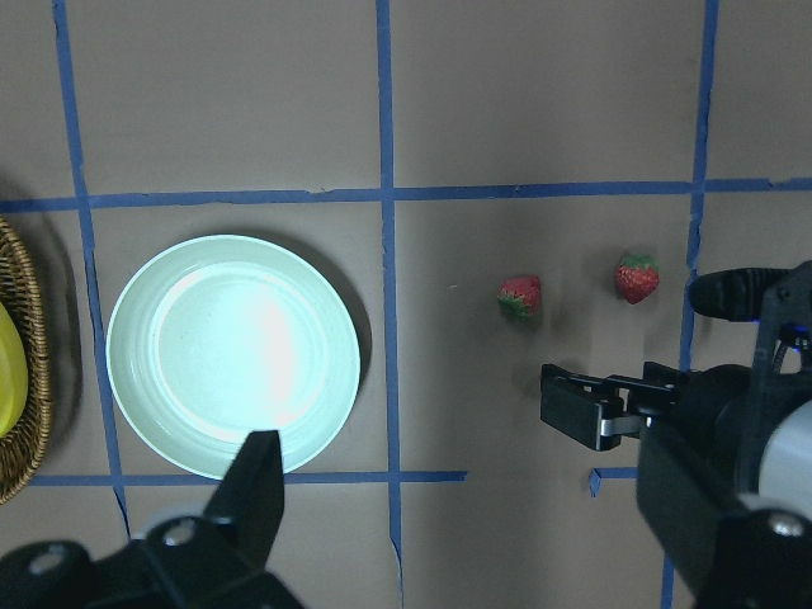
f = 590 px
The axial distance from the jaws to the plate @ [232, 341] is 0.307 m.
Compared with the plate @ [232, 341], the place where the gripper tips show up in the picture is lower.
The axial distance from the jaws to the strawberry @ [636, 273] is 0.289 m.
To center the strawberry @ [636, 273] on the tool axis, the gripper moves 0.144 m right and 0.001 m up.
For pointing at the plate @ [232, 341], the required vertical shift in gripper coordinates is down.
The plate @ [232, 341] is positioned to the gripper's left.
